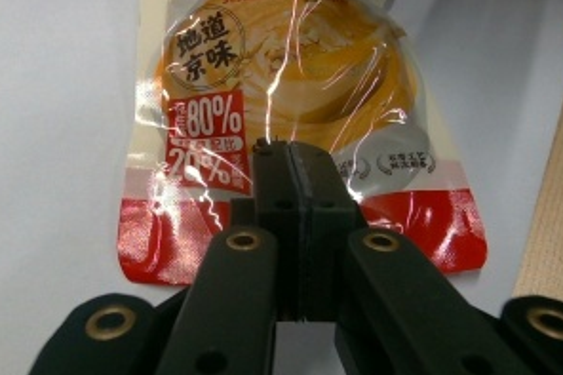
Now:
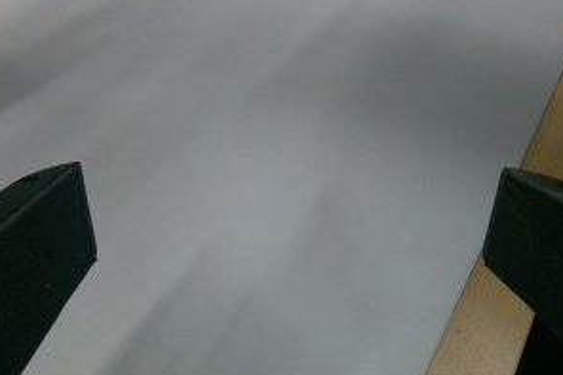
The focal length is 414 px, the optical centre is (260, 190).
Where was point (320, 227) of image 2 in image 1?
out of view
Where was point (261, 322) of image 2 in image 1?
out of view
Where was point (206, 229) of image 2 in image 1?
out of view
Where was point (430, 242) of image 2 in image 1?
out of view
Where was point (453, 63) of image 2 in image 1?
[417, 37]
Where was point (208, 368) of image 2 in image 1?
out of view
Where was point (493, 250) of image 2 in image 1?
on the gripper
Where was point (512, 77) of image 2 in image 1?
[505, 44]
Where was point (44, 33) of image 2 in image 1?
out of view
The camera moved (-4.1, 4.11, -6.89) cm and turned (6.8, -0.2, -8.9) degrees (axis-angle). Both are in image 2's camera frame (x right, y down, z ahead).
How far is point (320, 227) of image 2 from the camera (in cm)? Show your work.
Match in image 1: out of view, so can't triangulate
Depth by eye ≈ 15.8 cm
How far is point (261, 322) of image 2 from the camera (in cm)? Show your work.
Match in image 1: out of view, so can't triangulate
Depth by eye ≈ 13.5 cm
